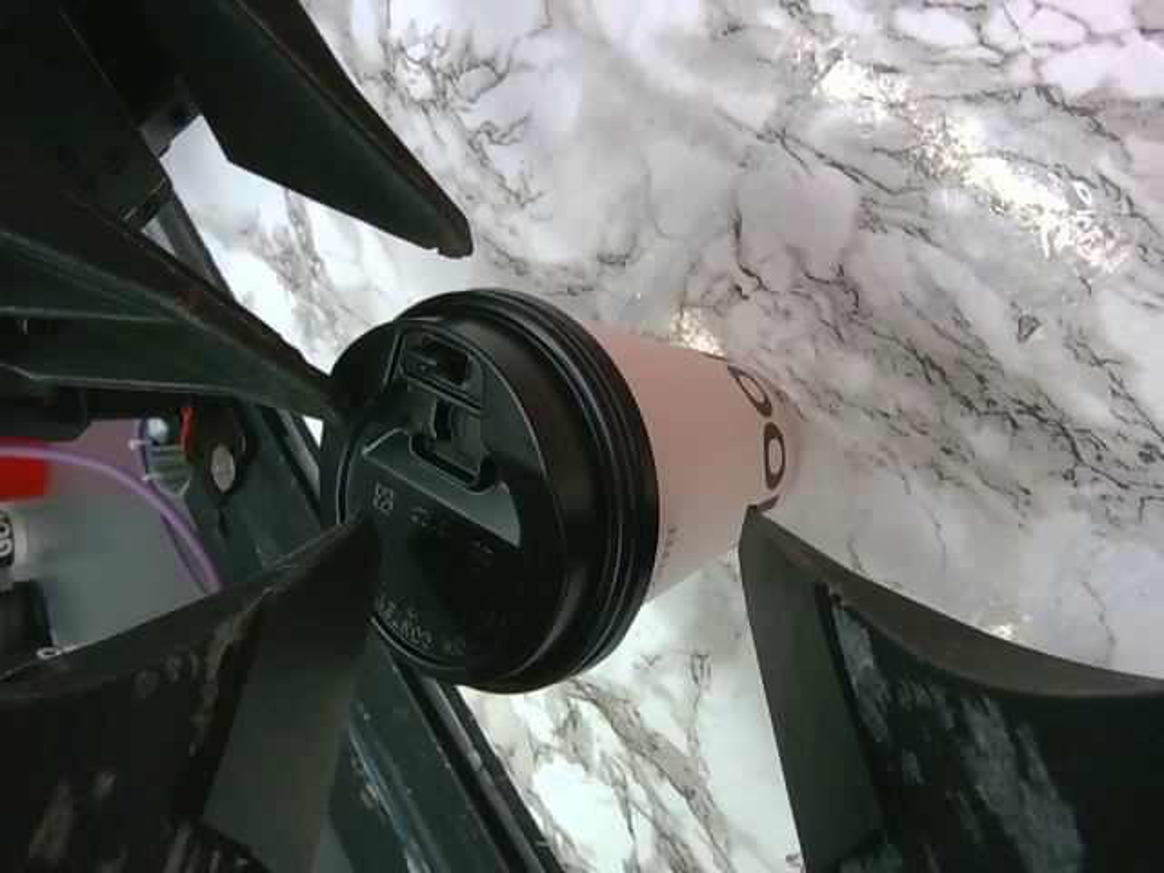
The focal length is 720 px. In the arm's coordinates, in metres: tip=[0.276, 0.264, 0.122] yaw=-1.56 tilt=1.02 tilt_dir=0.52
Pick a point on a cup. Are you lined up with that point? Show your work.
Cup: at (548, 464)
Where the gripper would land, going straight down: (557, 534)
Offset right in the picture ≈ 0.012 m
Offset up in the picture ≈ 0.016 m
Picture right, in the arm's axes = (cos(yaw), sin(yaw)) = (cos(-1.56), sin(-1.56)) = (0.011, -1.000)
Picture up, in the arm's axes = (-sin(yaw), cos(yaw)) = (1.000, 0.011)
Move = offset right * picture right + offset up * picture up = 0.012 * (0.011, -1.000) + 0.016 * (1.000, 0.011) = (0.016, -0.012) m
Goal = tip + move = (0.276, 0.264) + (0.016, -0.012) = (0.292, 0.252) m
Length of the move = sqrt(0.016^2 + (-0.012)^2) = 0.02000 m
Lined up (within 0.02 m)? 0.02000 >= 0.02, so no
